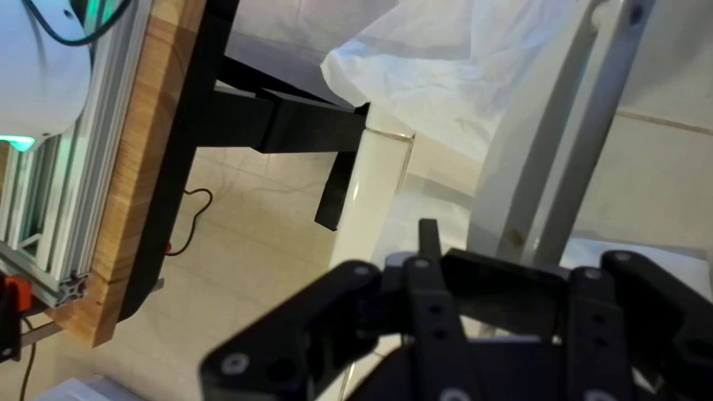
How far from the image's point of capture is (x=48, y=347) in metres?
1.931

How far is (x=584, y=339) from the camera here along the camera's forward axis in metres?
0.086

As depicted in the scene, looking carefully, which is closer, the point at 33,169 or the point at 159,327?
the point at 33,169

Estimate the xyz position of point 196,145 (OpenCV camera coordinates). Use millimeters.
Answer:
(-202, -70, 512)

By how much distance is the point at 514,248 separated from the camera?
0.512ft

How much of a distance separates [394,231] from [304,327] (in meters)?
0.210

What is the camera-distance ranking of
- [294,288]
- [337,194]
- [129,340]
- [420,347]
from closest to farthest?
[420,347] < [337,194] < [294,288] < [129,340]

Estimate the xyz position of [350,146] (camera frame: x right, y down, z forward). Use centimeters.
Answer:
(-1.9, -14.1, 105.5)

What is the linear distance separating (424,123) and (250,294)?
1.360 m

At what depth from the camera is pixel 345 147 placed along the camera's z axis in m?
1.027

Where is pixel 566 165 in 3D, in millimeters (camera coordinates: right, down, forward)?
(76, -13, 149)

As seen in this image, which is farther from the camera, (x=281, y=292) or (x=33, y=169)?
(x=281, y=292)

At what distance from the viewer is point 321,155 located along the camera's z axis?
134.0 centimetres

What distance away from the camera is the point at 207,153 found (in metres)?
1.486

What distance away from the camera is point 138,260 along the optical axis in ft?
1.674

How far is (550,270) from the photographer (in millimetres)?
133

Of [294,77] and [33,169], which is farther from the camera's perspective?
[294,77]

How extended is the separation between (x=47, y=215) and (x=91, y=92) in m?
0.152

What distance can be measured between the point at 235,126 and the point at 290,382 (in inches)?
21.89

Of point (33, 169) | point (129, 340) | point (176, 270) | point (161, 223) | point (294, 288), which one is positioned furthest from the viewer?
point (129, 340)

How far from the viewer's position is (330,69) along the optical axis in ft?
0.906

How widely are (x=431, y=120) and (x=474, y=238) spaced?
126 millimetres

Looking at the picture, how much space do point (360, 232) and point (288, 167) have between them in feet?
3.603
